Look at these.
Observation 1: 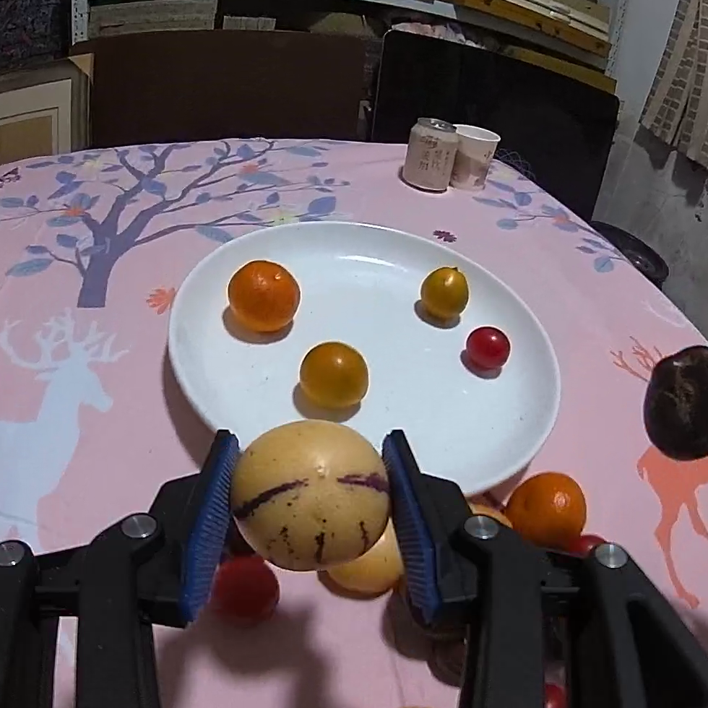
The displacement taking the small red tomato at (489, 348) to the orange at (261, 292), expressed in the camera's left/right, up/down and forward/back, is 151 millimeters to the left, 36 millimeters up and 4 millimeters back.
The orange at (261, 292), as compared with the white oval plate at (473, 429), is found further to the left in the image.
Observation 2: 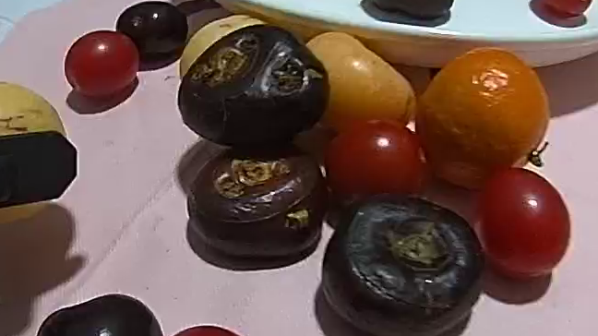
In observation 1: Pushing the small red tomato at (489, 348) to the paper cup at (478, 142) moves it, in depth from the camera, farther
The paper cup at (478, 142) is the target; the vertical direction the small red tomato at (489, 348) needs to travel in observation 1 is up.
